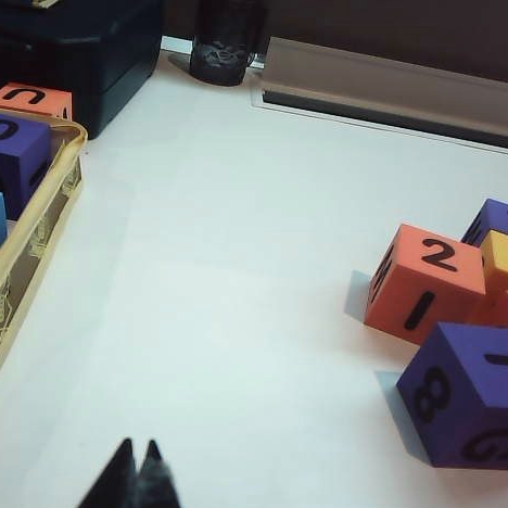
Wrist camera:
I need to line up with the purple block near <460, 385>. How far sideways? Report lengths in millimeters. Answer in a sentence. The lateral shift required before the jaws line up with the purple block near <460, 385> is 133mm to the right.
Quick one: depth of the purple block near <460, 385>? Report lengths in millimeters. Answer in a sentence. In camera coordinates, the purple block near <460, 385> has a depth of 225mm.
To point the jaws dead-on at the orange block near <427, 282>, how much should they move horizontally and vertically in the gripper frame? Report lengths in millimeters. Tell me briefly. Move 144mm to the right and 67mm down.
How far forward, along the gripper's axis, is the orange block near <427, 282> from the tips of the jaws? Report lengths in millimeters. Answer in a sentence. For the fingertips to be even with the orange block near <427, 282>, the arm must advance 177mm.
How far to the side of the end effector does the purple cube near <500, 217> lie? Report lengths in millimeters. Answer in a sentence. The side offset from the fingertips to the purple cube near <500, 217> works out to 229mm to the right.
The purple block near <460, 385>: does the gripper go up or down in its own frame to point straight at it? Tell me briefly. It's down in the gripper's frame.
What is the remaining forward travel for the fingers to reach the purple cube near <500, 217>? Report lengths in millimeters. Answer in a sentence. Looking down the gripper's axis, the fingertips are behind the purple cube near <500, 217> by 259mm.
